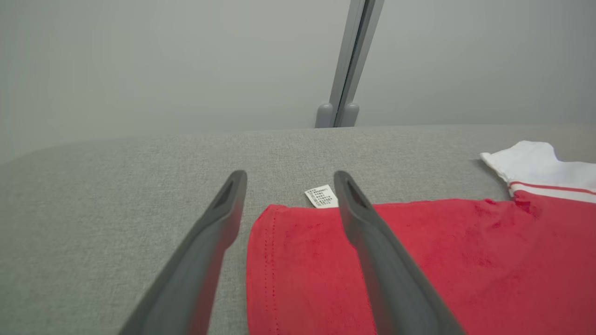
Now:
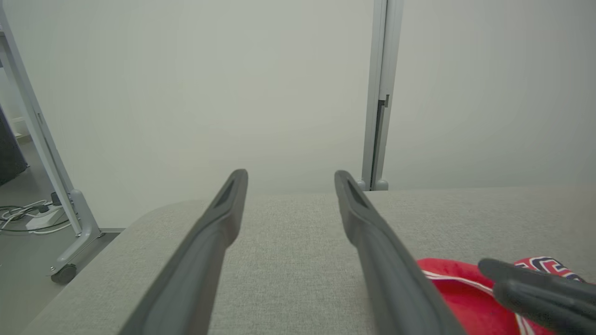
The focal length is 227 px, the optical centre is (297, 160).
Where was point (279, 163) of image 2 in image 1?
[221, 80]
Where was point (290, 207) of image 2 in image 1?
[235, 165]
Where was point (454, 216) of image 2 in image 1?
[469, 178]
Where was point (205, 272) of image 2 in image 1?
on the gripper
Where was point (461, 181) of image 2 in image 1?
[437, 110]
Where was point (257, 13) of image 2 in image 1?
out of view
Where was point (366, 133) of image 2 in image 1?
[343, 41]
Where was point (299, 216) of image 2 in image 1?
[249, 183]
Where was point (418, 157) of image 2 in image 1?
[400, 79]
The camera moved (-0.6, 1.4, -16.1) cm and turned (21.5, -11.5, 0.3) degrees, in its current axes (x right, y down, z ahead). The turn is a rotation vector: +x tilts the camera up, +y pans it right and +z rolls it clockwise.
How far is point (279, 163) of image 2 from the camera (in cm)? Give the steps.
Same point in image 1: (221, 80)
Lens distortion: small
Without the rotation = (221, 80) rotated by (-21.5, 11.5, -0.3) degrees = (272, 170)
Parallax in x = 272 - 279 = -7 px, too small to triangulate
Estimated depth ≈ 72.1 cm
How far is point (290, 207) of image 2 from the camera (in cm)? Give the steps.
Same point in image 1: (235, 165)
Lens distortion: small
Without the rotation = (235, 165) rotated by (-21.5, 11.5, -0.3) degrees = (280, 254)
Parallax in y = 254 - 207 = 47 px
Pixels from centre = 254 - 160 = 94 px
Depth = (focal length * move down - pixels from centre * move ahead) / parallax = (227 * 1.4 - 94 * (-16.1)) / 47 = (317.8 - (-1513.4)) / 47 = 1831.2 / 47 = 39.0 cm
